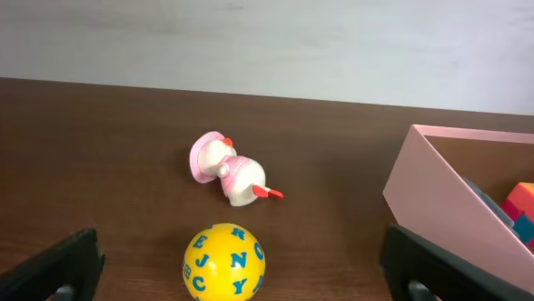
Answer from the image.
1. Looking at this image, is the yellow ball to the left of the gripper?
Yes
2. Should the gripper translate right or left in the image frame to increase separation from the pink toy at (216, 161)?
Right
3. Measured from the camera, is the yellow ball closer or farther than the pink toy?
Closer
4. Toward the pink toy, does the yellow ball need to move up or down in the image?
Up
